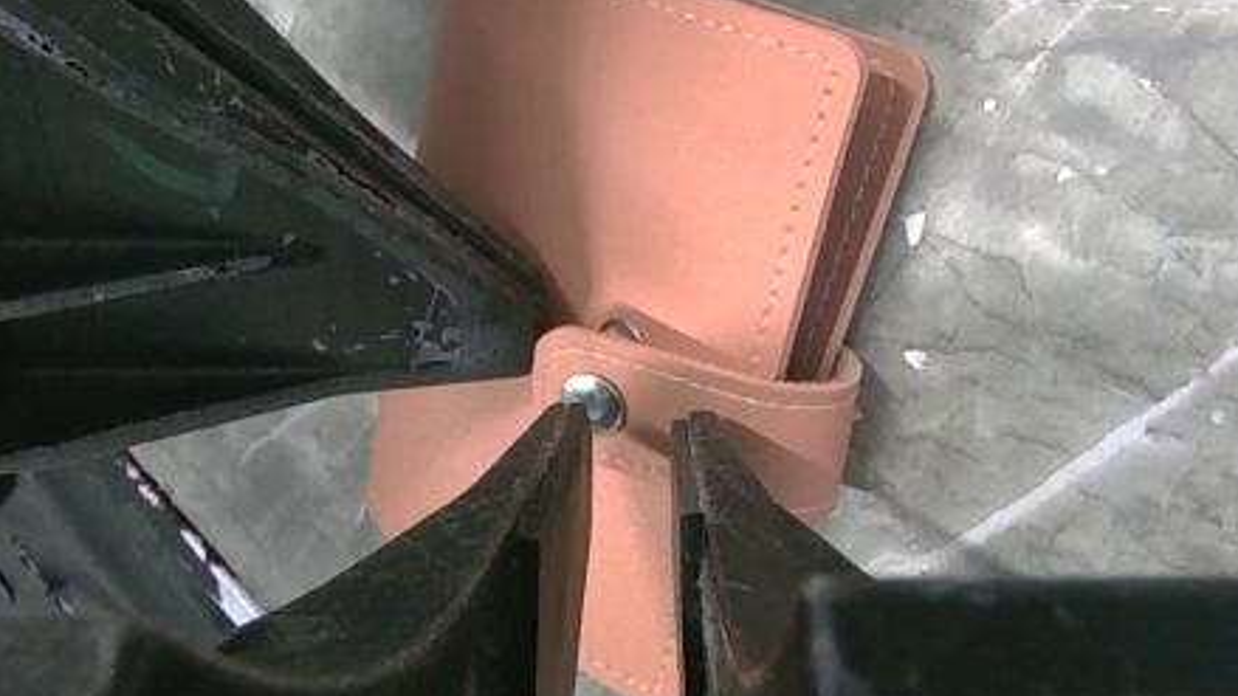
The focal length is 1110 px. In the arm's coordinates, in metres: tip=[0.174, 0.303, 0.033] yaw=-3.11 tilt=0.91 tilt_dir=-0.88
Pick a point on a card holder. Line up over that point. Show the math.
Card holder: at (692, 147)
Spot straight below the gripper: (659, 417)
Gap right in the image ~ 0.004 m
Gap up in the image ~ 0.036 m
Image right, in the arm's axes = (cos(yaw), sin(yaw)) = (cos(-3.11), sin(-3.11)) = (-1.000, -0.032)
Image up, in the arm's axes = (-sin(yaw), cos(yaw)) = (0.032, -1.000)
Move = gap right * image right + gap up * image up = 0.004 * (-1.000, -0.032) + 0.036 * (0.032, -1.000) = (-0.003, -0.036) m
Goal = tip + move = (0.174, 0.303) + (-0.003, -0.036) = (0.171, 0.267) m
Length of the move = sqrt((-0.003)**2 + (-0.036)**2) = 0.036 m
Lined up to begin with (within 0.02 m)? 0.036 >= 0.02, so no
